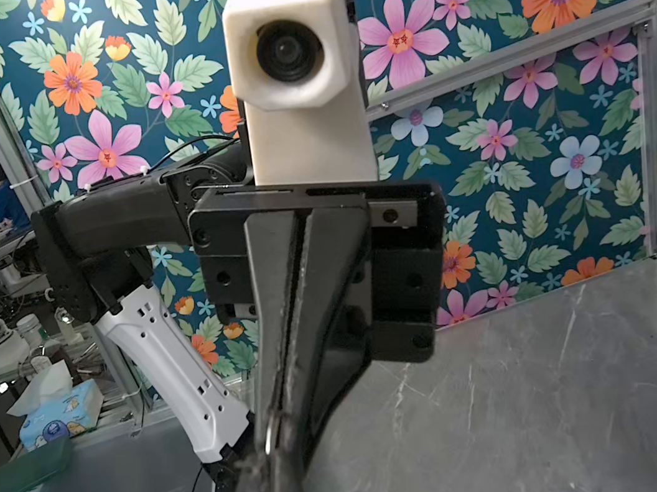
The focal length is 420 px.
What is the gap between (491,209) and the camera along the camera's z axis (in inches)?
31.83

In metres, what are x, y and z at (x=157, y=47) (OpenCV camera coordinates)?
(-0.268, -0.293, 0.620)

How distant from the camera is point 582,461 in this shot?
1.716 ft

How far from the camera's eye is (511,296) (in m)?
0.873

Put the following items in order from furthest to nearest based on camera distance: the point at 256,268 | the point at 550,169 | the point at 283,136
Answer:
1. the point at 550,169
2. the point at 283,136
3. the point at 256,268

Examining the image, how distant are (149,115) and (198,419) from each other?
1.493 ft

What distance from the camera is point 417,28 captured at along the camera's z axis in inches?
26.90

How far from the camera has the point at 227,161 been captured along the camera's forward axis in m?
0.278

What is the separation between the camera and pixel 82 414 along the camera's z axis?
786 millimetres

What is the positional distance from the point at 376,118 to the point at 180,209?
1.669ft

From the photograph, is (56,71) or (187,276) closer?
(56,71)

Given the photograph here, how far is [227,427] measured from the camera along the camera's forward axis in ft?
1.514

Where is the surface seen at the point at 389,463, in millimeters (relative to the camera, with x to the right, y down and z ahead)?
(76, 269, 577)

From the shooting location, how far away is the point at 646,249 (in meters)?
0.880

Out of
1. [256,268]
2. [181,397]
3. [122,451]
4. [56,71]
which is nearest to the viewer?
[256,268]

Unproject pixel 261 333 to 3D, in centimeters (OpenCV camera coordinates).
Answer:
(-2.0, 2.5, 12.6)

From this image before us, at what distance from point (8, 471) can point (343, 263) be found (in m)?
0.909

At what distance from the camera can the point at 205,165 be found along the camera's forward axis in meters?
0.269

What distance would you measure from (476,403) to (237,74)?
2.004ft

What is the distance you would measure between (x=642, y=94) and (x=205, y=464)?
2.835 ft

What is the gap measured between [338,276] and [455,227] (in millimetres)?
710

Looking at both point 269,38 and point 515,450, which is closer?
point 269,38

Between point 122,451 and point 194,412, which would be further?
point 122,451
